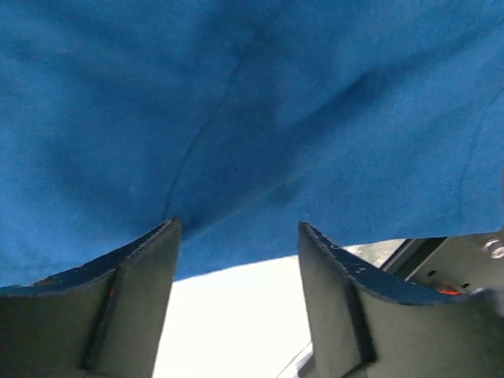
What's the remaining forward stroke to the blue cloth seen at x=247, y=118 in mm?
About 32 mm, forward only.
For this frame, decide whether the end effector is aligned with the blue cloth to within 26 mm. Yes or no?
no
